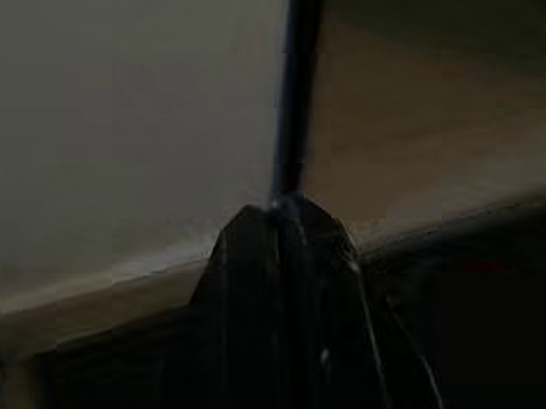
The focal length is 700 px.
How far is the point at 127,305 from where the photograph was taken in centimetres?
91.2

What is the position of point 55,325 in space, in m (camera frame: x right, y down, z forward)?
(-0.271, 0.151, 0.888)

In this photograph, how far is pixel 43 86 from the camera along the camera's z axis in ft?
2.070

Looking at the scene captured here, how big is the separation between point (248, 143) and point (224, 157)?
1.24 inches

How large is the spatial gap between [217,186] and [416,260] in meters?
0.352

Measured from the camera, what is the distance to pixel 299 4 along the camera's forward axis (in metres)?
0.657

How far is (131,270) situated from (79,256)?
0.070 m

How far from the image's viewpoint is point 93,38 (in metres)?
0.612

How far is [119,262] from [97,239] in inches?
2.13

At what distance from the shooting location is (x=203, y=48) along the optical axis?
0.667 meters

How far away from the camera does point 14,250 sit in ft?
2.595

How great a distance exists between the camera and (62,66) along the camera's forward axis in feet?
2.042

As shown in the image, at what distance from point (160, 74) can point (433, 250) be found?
54.1cm

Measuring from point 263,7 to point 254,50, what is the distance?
5.0 cm

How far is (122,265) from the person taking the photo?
0.874 m

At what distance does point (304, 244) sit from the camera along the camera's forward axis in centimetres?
8.7

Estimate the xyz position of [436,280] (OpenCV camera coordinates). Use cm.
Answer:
(22.8, 10.5, 101.8)

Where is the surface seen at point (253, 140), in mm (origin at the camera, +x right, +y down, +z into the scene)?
(-22, -73, 795)
